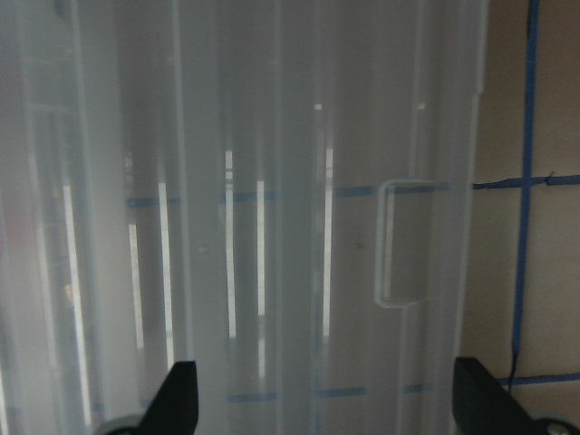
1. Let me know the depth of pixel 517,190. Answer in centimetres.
Roughly 46.1 centimetres from the viewpoint.
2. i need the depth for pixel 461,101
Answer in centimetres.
About 44.2 centimetres.
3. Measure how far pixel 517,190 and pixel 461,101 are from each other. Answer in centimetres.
They're about 11.8 centimetres apart.
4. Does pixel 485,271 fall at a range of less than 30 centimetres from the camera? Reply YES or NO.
NO
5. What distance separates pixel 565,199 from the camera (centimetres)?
Pixel 565,199 sits about 46.4 centimetres away.
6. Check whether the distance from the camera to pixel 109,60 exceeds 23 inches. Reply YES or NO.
NO
